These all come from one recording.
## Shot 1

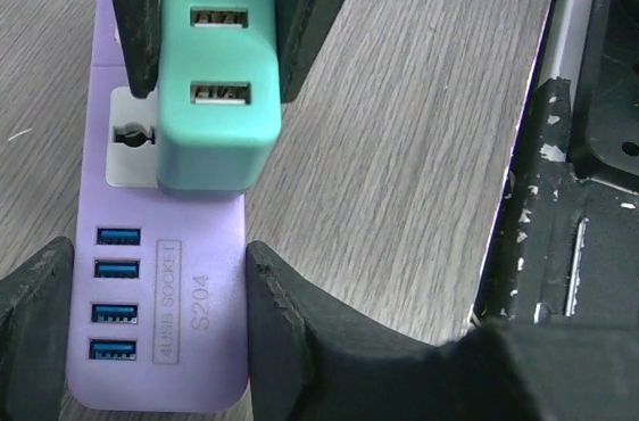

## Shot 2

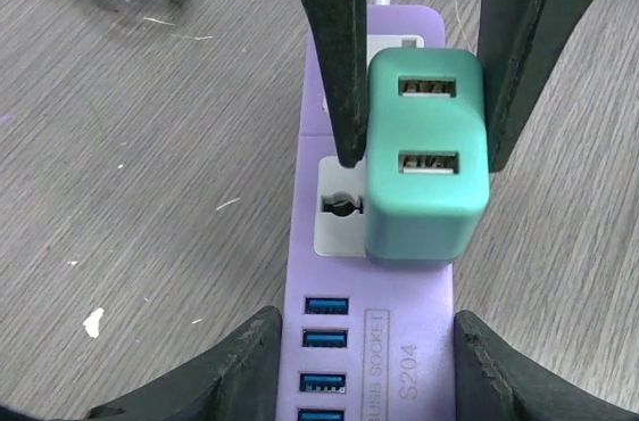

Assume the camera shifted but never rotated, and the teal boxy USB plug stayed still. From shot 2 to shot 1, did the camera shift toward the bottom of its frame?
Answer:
yes
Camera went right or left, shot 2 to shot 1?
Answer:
right
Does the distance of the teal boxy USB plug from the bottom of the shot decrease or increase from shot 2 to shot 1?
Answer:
increase
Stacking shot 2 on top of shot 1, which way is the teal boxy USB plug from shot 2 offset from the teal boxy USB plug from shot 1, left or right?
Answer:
right
